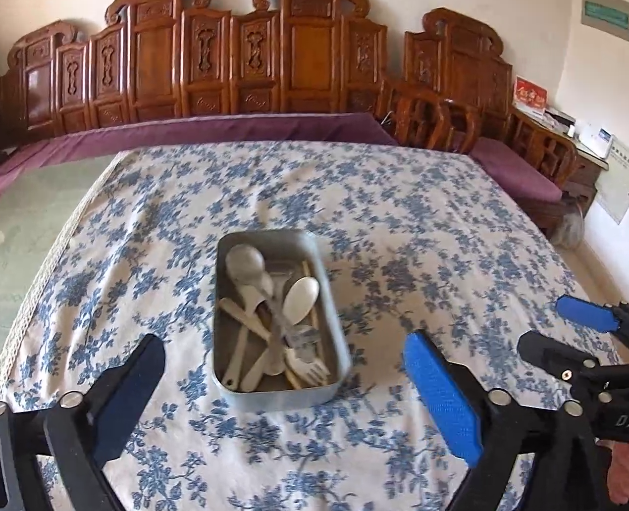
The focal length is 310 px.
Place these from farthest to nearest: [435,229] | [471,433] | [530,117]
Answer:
[530,117]
[435,229]
[471,433]

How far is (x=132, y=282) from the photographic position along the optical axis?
0.359 m

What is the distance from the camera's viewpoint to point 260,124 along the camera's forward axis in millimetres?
1086

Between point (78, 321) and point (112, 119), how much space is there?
49.56 inches

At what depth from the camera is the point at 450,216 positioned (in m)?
0.554

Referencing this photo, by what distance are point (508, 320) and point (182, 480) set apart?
17.83 inches

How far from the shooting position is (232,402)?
9.72 inches

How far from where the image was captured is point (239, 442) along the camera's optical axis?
23.8cm

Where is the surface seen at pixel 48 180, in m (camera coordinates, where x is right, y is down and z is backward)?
(-0.668, -0.189, -0.534)

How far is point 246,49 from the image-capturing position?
1.076 meters

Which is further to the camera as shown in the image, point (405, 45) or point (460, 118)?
point (405, 45)

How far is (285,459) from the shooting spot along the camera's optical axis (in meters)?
0.233

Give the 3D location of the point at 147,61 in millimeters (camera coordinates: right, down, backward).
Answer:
(-727, -877, -1006)

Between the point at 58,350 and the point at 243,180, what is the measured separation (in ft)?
1.450

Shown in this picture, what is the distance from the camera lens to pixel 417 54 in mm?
1179

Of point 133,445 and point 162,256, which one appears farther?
point 162,256

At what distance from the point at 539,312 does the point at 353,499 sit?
15.59 inches

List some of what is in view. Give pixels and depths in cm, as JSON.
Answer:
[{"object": "fork", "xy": [308, 367], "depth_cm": 28.6}, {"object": "grey metal tray", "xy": [283, 398], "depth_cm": 24.5}, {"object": "blue floral tablecloth", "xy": [409, 230], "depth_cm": 50.1}, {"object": "wooden chair", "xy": [424, 112], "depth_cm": 95.0}]
